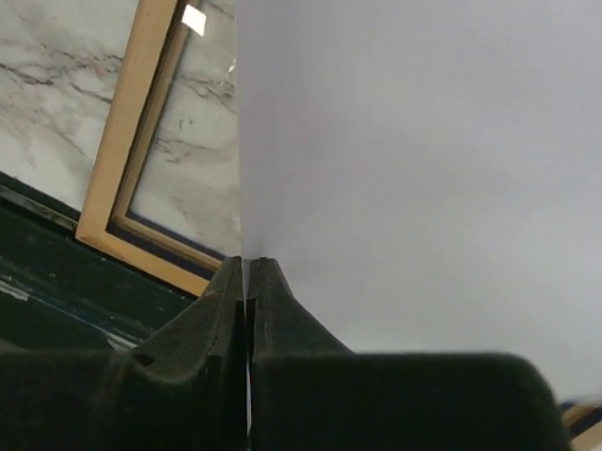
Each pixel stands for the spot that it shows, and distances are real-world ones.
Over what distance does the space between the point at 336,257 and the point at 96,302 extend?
0.173 m

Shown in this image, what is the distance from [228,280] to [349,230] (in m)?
0.149

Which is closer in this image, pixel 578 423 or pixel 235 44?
pixel 235 44

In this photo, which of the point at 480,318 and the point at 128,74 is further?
the point at 480,318

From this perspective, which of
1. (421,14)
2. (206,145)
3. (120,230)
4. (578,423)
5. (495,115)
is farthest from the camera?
(578,423)

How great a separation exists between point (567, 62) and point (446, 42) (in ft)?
0.166

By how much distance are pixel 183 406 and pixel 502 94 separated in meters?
0.209

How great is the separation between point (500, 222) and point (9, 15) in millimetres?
265

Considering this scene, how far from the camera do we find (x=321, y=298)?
0.285 metres

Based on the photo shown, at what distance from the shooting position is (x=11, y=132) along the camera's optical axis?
0.839 feet

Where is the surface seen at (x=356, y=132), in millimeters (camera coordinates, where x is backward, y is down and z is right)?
(-231, -45, 26)

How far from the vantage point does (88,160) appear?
0.853ft

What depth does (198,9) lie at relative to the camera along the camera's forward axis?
0.208m

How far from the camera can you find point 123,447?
1.38 inches

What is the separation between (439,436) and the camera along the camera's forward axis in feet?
0.103

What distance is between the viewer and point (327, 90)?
22.1cm

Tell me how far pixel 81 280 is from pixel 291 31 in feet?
0.713

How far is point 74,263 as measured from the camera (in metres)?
0.306

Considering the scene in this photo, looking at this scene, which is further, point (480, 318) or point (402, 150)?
point (480, 318)

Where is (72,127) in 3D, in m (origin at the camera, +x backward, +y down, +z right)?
(-0.250, -0.053, -0.124)

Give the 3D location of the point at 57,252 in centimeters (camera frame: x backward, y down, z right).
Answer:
(-30.3, 1.8, -15.9)

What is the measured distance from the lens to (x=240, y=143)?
0.238 metres

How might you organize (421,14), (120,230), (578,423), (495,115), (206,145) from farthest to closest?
(578,423)
(120,230)
(206,145)
(495,115)
(421,14)
